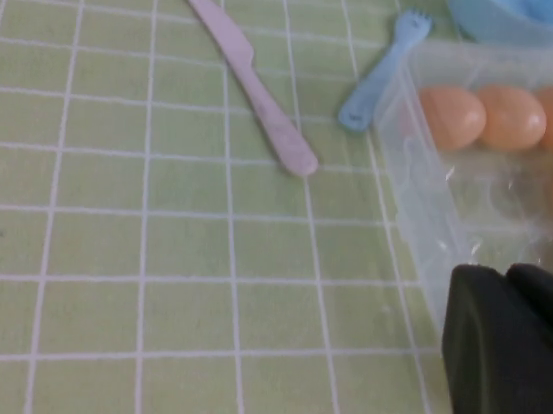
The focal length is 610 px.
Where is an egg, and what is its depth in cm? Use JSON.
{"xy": [455, 114], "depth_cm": 37.7}
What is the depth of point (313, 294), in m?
0.337
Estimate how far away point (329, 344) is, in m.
0.323
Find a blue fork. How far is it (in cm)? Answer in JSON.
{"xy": [413, 26], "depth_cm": 47.5}
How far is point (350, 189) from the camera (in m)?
0.381
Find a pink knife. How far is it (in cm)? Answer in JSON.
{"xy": [295, 154], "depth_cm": 37.9}
